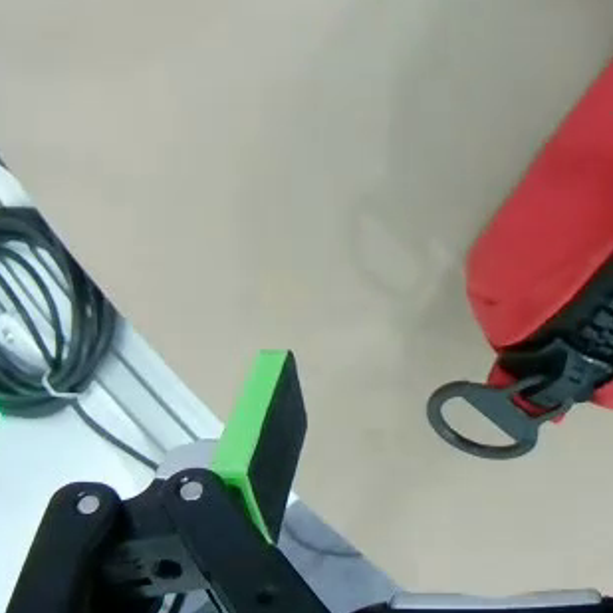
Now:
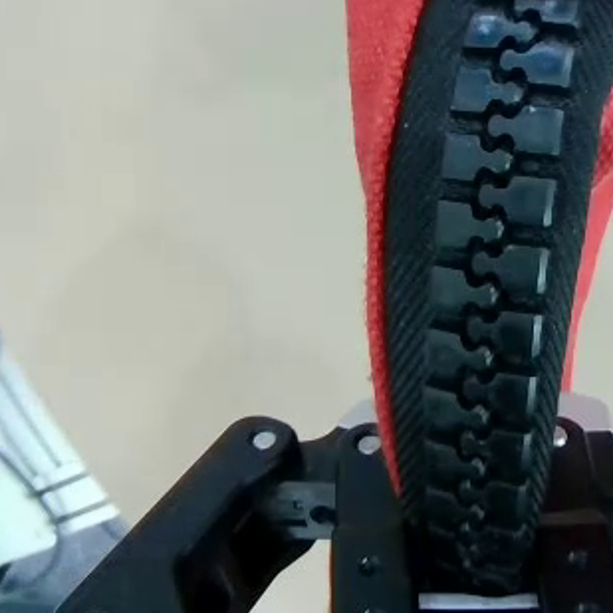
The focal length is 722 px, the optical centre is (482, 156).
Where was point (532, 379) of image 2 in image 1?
on the gripper
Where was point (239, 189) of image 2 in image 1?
[363, 21]
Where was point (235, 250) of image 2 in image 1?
[372, 100]
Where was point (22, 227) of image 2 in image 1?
[108, 141]
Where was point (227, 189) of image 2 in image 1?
[348, 25]
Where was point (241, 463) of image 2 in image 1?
on the gripper
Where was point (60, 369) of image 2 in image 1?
[181, 310]
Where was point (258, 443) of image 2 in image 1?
on the gripper
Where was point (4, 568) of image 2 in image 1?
hidden
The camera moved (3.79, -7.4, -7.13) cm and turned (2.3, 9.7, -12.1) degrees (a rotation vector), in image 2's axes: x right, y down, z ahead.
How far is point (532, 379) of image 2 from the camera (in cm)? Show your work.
Match in image 1: it moves with the camera, so can't triangulate
Estimated depth ≈ 7.4 cm
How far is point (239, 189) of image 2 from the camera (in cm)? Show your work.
Match in image 1: (363, 21)
Lens distortion: too large to triangulate
Estimated depth ≈ 34.9 cm
